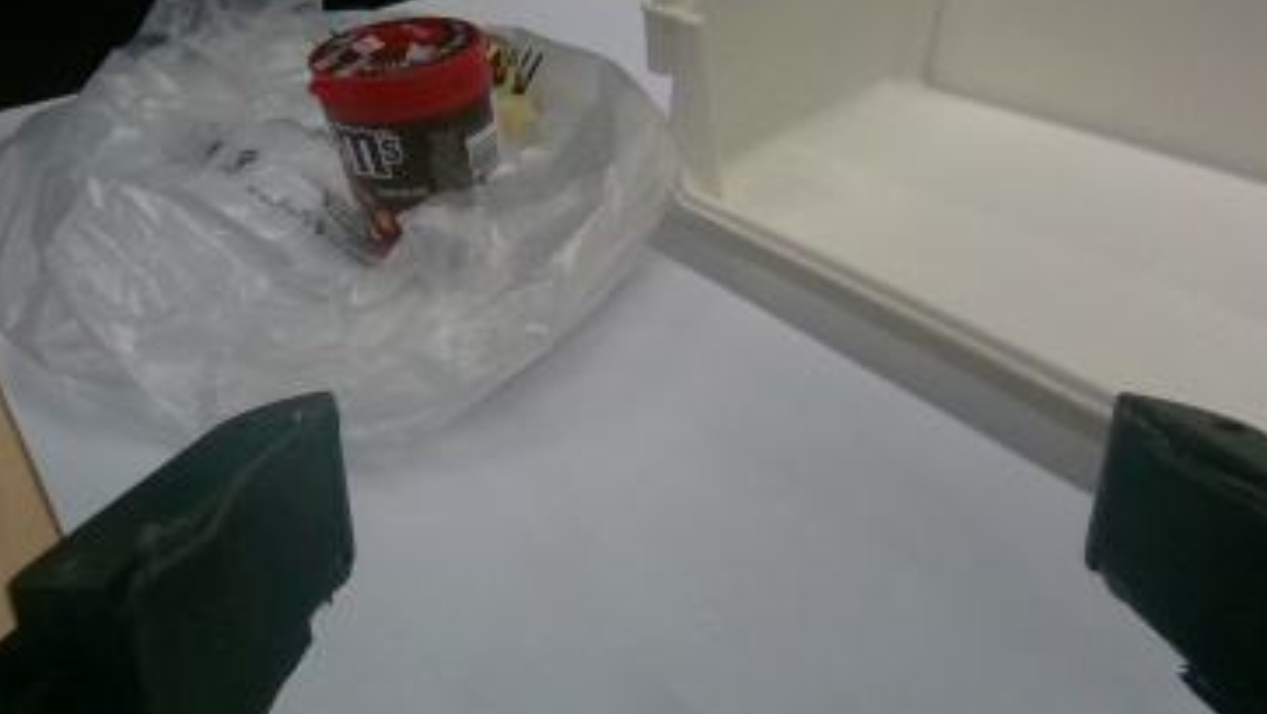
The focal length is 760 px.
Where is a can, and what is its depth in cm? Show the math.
Location: (400, 71)
Opposite edges: (340, 149), (492, 110)
Size in pixels = sqrt((492 - 340)^2 + (149 - 110)^2) = 157 px
Real size: about 5.8 cm
Depth = focal length * real size / size in pixels = 760 * 5.8 / 157 = 28.1 cm
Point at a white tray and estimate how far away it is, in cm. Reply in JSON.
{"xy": [1051, 152], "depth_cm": 33.7}
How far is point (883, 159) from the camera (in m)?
0.34
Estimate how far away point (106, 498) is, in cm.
22.1
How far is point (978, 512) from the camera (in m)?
0.20
